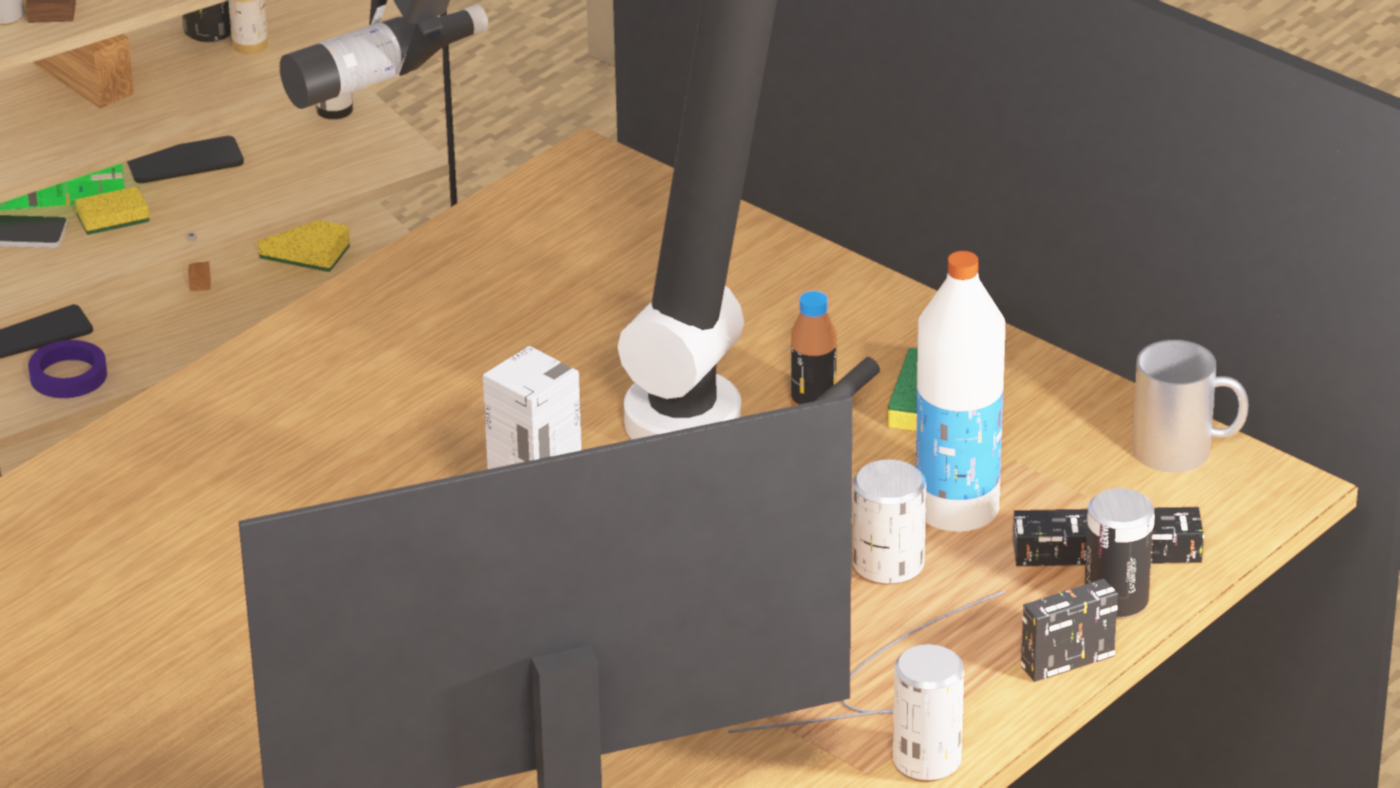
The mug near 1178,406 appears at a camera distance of 4.58 metres.
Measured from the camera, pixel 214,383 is 4.79 metres away.
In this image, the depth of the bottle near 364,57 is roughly 4.59 metres.
